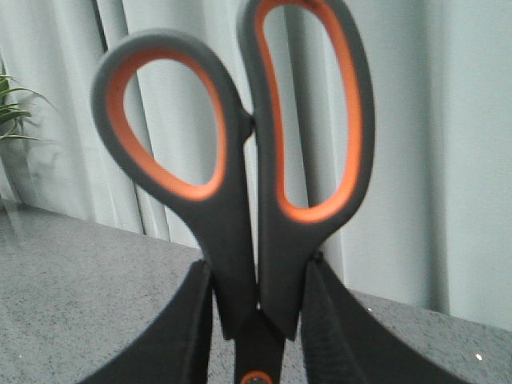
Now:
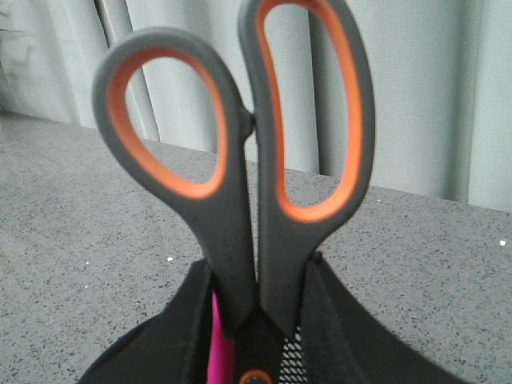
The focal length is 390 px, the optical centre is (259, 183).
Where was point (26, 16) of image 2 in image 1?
[56, 128]
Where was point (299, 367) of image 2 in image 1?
out of view
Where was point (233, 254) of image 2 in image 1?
moved
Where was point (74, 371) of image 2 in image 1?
out of view
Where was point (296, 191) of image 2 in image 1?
hidden
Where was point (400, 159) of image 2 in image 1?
[386, 271]
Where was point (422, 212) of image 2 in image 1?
[408, 323]
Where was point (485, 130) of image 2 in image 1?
[456, 250]
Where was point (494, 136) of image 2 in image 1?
[465, 256]
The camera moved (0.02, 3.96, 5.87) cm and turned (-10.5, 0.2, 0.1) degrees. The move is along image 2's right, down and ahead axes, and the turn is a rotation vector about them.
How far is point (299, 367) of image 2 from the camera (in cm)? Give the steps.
Match in image 1: out of view, so can't triangulate
Estimated depth: about 12.9 cm
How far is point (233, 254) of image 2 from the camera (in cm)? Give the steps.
Match in image 1: it moved, so can't triangulate
Estimated depth: about 11.9 cm
